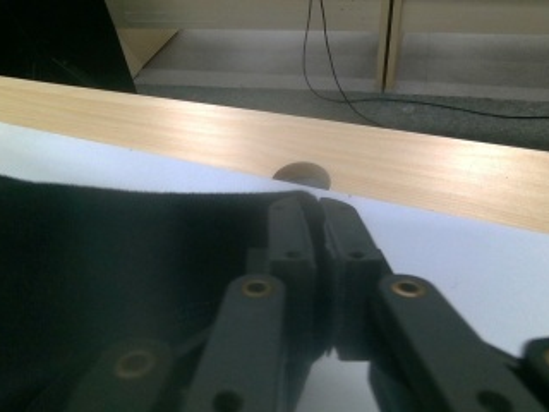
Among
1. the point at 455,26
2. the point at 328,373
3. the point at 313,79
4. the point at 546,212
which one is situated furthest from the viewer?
the point at 313,79

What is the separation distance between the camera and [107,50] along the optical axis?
4.139 ft

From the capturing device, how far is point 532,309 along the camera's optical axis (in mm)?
199

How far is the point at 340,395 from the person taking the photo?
0.19m

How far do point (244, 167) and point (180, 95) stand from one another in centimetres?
141.8

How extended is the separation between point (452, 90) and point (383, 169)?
129.3 centimetres

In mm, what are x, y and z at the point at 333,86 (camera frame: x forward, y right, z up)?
(1504, 240, 483)

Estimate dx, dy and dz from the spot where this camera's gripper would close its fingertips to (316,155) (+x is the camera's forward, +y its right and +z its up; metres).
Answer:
(0.217, 0.028, 0.051)

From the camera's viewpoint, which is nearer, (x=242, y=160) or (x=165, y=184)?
(x=165, y=184)

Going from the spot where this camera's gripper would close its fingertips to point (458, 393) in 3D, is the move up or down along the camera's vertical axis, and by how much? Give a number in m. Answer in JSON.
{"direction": "down", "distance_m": 0.017}

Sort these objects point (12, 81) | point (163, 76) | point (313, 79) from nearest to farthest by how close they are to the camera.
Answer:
point (12, 81), point (313, 79), point (163, 76)

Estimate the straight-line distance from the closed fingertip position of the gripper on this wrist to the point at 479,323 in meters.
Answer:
0.14

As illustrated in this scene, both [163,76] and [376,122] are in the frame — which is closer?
[376,122]

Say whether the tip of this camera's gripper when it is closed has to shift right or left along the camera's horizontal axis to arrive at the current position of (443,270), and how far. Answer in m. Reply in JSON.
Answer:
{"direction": "right", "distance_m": 0.091}

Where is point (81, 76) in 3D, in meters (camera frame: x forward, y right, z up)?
(1.411, -0.734, 0.493)

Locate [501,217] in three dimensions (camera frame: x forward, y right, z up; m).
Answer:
(0.263, 0.162, -0.008)

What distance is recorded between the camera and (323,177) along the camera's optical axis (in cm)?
31.1

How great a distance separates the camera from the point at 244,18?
1364 millimetres

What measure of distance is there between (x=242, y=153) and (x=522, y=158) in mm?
233

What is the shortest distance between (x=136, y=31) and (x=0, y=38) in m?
0.61

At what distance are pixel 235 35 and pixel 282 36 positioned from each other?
0.25 m

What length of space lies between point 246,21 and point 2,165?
3.995ft

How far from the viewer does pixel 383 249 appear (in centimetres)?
23.6

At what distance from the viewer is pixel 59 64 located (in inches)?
55.51

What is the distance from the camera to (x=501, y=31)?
3.802 feet

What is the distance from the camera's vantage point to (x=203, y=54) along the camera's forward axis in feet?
6.00
